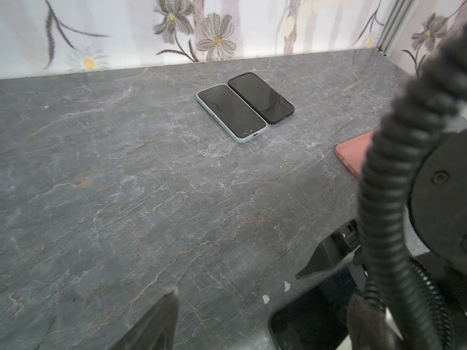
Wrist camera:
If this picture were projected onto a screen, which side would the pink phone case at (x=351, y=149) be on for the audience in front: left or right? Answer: Right
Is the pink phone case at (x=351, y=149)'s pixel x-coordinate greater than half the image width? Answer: Yes
